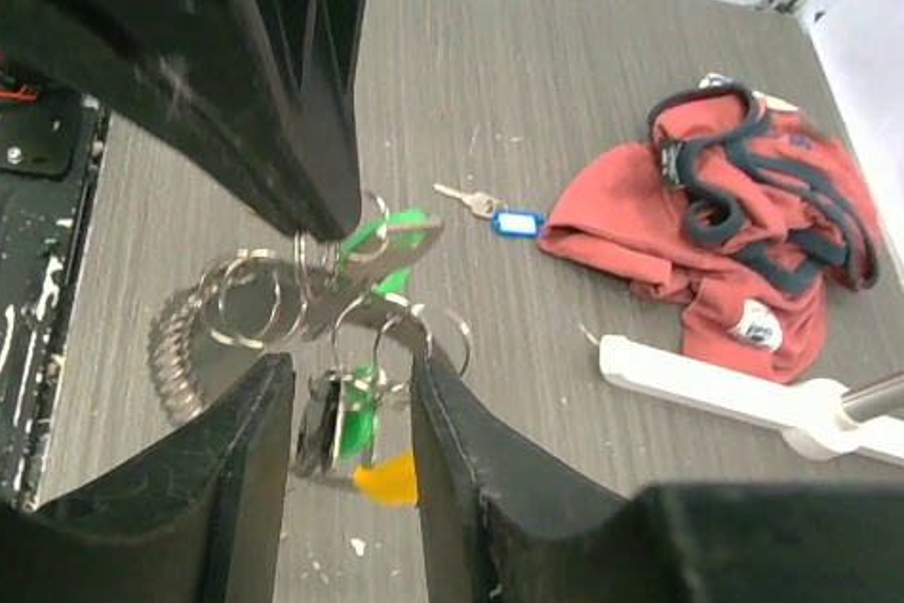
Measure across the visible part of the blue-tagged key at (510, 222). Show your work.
Real size ≈ 4.2 cm
Edges: (491, 221), (542, 226)
Apparent size = √((542 - 491)² + (226 - 221)²) = 51 px
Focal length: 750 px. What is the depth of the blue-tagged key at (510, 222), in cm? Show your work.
Distance = focal length × real size / apparent size = 750 × 4.2 / 51 = 61.8 cm
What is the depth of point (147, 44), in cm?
9.4
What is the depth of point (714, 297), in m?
0.560
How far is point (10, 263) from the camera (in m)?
0.488
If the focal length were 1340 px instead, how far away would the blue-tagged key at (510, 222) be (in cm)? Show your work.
Distance = focal length × real size / apparent size = 1340 × 4.2 / 51 = 110.4 cm
